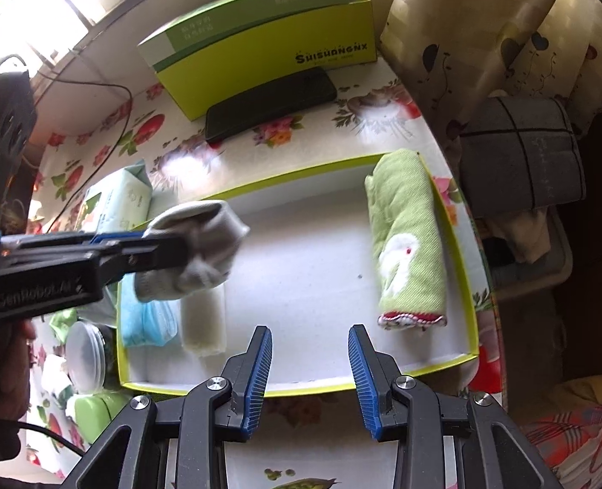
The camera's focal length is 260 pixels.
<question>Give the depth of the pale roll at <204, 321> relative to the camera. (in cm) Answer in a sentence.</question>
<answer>The z-distance from the camera to the pale roll at <204, 321> is 18.2 cm.</answer>
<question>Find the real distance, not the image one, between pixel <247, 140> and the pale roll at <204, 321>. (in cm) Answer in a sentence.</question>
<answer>The distance of pixel <247, 140> from the pale roll at <204, 321> is about 19.7 cm.</answer>
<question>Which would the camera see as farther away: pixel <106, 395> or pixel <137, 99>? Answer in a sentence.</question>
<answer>Of the pair pixel <106, 395> and pixel <137, 99>, the one farther out is pixel <137, 99>.</answer>
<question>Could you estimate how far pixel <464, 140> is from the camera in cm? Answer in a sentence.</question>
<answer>Pixel <464, 140> lies at roughly 37.7 cm from the camera.</answer>
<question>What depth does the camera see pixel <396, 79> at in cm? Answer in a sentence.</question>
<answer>From the viewpoint of this photo, pixel <396, 79> is 25.7 cm away.</answer>
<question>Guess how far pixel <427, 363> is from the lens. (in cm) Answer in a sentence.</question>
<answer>Pixel <427, 363> lies at roughly 15.1 cm from the camera.</answer>
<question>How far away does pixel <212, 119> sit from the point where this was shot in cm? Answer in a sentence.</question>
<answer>Pixel <212, 119> appears at a camera distance of 29.5 cm.</answer>
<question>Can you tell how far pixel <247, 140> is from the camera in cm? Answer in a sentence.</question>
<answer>The scene depth at pixel <247, 140> is 27.3 cm.</answer>
